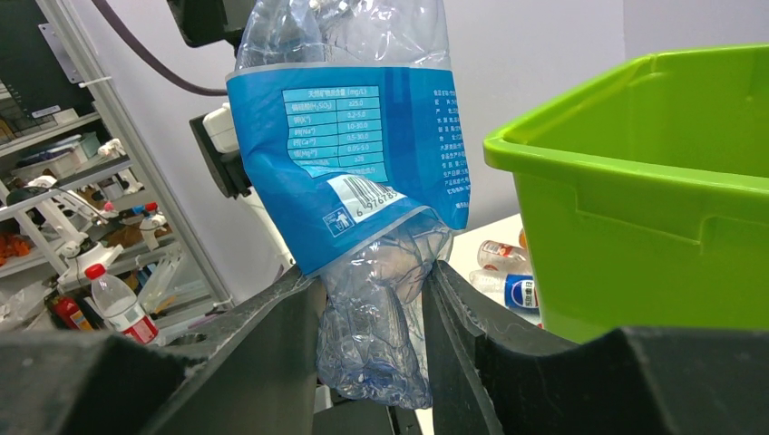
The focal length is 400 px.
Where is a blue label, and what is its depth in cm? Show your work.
Location: (332, 121)
Opposite edges: (250, 179), (462, 133)
Apparent span = √((462 − 250)² + (179 − 133)²) = 217 px
True span ≈ 6.9 cm
Distance = focal length × true span ÷ apparent span = 400 × 6.9 ÷ 217 = 12.7 cm
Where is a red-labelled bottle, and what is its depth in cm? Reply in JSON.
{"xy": [116, 299], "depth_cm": 78.8}
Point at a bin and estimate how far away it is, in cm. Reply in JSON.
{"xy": [642, 237], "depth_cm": 25.4}
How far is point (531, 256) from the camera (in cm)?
36.5
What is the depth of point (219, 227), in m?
0.836
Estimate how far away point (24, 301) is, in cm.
218.9
